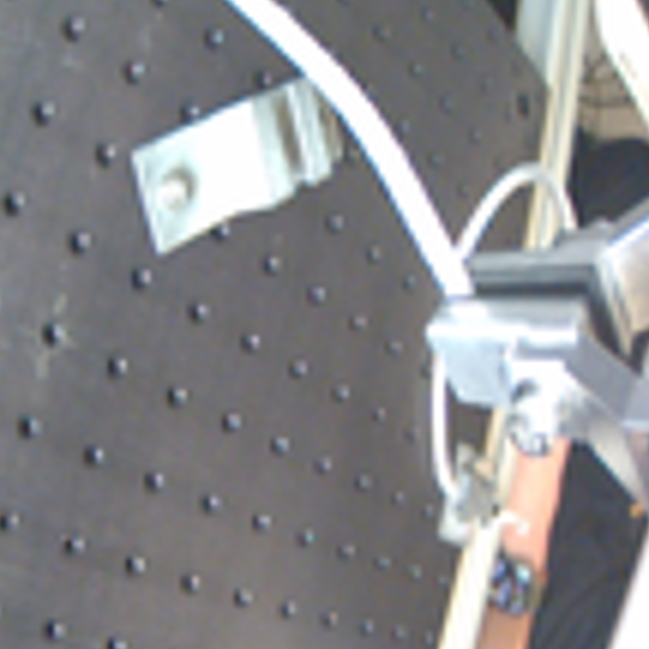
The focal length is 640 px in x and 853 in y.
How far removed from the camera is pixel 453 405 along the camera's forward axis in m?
0.320

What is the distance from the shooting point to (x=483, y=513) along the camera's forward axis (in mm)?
318

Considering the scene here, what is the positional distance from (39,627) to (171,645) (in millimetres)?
52

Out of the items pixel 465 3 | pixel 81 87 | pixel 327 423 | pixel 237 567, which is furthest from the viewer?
pixel 465 3

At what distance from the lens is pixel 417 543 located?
1.006ft

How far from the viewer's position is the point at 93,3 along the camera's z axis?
7.77 inches

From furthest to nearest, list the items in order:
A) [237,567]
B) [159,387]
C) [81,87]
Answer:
[237,567] → [159,387] → [81,87]

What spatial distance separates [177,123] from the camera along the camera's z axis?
8.62 inches

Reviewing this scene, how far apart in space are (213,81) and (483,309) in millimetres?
139

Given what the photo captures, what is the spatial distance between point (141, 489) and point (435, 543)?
161mm

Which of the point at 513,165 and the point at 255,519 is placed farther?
the point at 513,165

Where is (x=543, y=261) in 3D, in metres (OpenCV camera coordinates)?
(0.046, -0.010, 0.129)

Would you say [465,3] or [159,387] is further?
[465,3]

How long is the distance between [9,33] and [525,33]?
35.0 cm

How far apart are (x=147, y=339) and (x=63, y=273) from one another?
0.114 feet

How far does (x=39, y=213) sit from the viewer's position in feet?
0.626

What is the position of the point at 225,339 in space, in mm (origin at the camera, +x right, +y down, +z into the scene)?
(-37, 4, 235)

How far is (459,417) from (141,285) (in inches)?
6.91

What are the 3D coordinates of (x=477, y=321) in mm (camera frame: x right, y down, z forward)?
(31, 0, 128)

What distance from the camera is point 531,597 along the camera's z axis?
14.11 inches

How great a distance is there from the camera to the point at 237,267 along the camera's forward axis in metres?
0.237

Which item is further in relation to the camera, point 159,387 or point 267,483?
point 267,483

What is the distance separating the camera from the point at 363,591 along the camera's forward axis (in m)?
0.285
